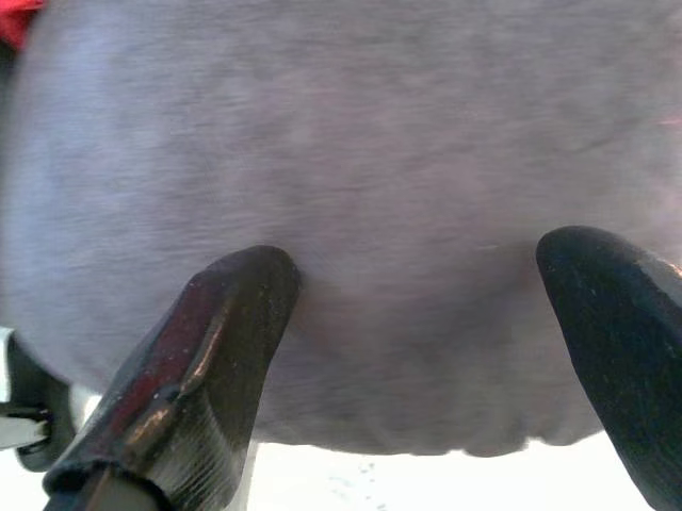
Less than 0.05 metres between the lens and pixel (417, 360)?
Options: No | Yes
No
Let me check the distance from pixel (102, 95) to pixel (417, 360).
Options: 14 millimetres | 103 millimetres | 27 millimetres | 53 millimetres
103 millimetres
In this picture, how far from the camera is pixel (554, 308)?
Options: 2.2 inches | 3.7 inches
3.7 inches
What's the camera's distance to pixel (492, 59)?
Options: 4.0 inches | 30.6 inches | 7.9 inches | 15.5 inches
4.0 inches
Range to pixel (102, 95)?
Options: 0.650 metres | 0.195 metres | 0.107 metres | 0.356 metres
0.107 metres
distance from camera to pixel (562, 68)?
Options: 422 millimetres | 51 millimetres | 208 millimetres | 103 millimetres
103 millimetres
